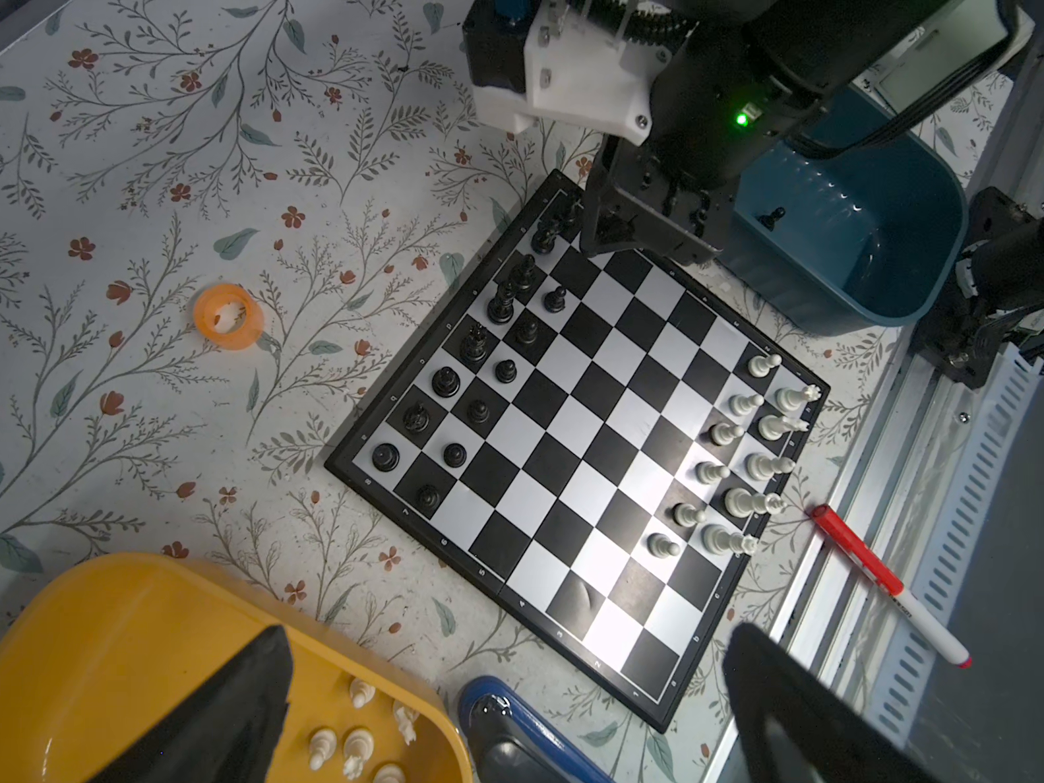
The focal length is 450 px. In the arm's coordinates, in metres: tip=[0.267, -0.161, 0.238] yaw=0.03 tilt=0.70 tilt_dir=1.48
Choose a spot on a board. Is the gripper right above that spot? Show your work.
Board: pixel (583, 452)
Where the gripper would land: (469, 551)
Error right in the picture: about 0.082 m
Error up in the picture: about 0.064 m
Picture right, in the arm's axes = (cos(yaw), sin(yaw)) = (cos(0.03), sin(0.03)) = (1.000, 0.030)
Picture up, in the arm's axes = (-sin(yaw), cos(yaw)) = (-0.030, 1.000)
Move = error right * picture right + error up * picture up = 0.082 * (1.000, 0.030) + 0.064 * (-0.030, 1.000) = (0.080, 0.066) m
Goal = tip + move = (0.267, -0.161) + (0.080, 0.066) = (0.347, -0.095) m
Distance to move = sqrt(0.080^2 + 0.066^2) = 0.104 m
Lined up (within 0.02 m)? 0.104 >= 0.02, so no
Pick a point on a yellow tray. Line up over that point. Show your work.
Yellow tray: pixel (135, 625)
Where the gripper would land: (469, 551)
Error right in the picture: about -0.205 m
Error up in the picture: about -0.039 m
Picture right, in the arm's axes = (cos(yaw), sin(yaw)) = (cos(0.03), sin(0.03)) = (1.000, 0.030)
Picture up, in the arm's axes = (-sin(yaw), cos(yaw)) = (-0.030, 1.000)
Move = error right * picture right + error up * picture up = -0.205 * (1.000, 0.030) + (-0.039) * (-0.030, 1.000) = (-0.204, -0.045) m
Goal = tip + move = (0.267, -0.161) + (-0.204, -0.045) = (0.063, -0.206) m
Distance to move = sqrt((-0.204)^2 + (-0.045)^2) = 0.209 m
Lined up before moving (within 0.02 m)? 0.209 >= 0.02, so no
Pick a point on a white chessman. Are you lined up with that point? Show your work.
White chessman: pixel (791, 400)
Where the gripper would land: (469, 551)
Error right in the picture: about 0.249 m
Error up in the picture: about 0.104 m
Picture right, in the arm's axes = (cos(yaw), sin(yaw)) = (cos(0.03), sin(0.03)) = (1.000, 0.030)
Picture up, in the arm's axes = (-sin(yaw), cos(yaw)) = (-0.030, 1.000)
Move = error right * picture right + error up * picture up = 0.249 * (1.000, 0.030) + 0.104 * (-0.030, 1.000) = (0.246, 0.111) m
Goal = tip + move = (0.267, -0.161) + (0.246, 0.111) = (0.513, -0.050) m
Distance to move = sqrt(0.246^2 + 0.111^2) = 0.270 m
Lined up (within 0.02 m)? 0.270 >= 0.02, so no
